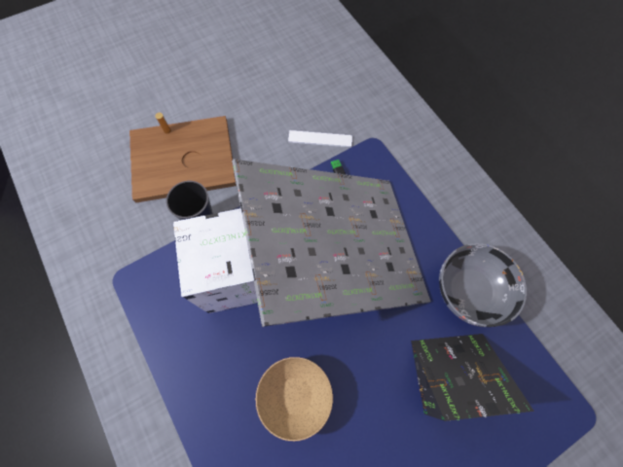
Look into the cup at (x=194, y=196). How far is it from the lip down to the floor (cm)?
approx. 6.6 centimeters
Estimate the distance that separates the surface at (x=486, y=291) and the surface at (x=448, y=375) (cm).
approx. 12.6 centimeters
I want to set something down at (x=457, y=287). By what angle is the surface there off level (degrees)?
approx. 0 degrees
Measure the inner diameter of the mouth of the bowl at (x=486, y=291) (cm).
approx. 9.6 centimeters
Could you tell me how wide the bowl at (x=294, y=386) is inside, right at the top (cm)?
approx. 8.0 centimeters
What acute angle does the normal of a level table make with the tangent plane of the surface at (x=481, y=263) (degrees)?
approx. 50 degrees
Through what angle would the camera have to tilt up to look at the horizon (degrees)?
approx. 69 degrees
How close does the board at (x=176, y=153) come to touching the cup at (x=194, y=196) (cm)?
approx. 2.8 centimeters
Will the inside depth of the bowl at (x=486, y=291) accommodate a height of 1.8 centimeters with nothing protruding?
yep
